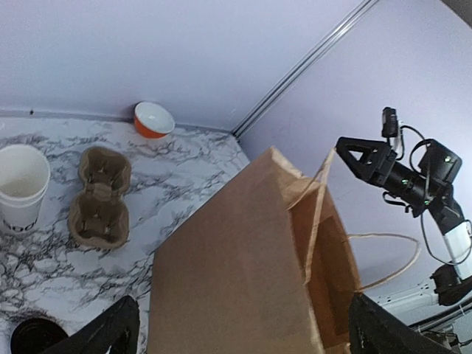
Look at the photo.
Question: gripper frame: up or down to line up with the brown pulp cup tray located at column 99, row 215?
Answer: down

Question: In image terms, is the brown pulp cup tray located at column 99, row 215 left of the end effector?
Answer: Yes

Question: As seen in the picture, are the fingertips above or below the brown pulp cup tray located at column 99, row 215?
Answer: Below

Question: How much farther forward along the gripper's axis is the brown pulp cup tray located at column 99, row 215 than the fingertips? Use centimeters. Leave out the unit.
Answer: 26.8

